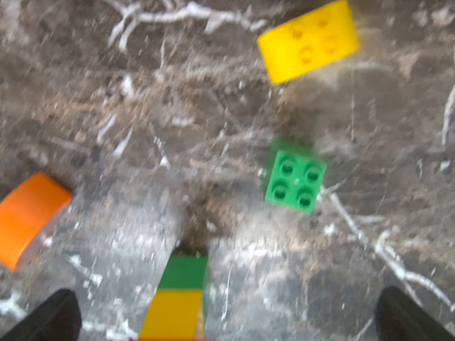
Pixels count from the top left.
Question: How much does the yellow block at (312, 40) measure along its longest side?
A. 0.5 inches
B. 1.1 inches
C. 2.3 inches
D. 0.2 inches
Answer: C.

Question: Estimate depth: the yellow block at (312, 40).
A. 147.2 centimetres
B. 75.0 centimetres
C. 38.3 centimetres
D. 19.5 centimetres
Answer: D.

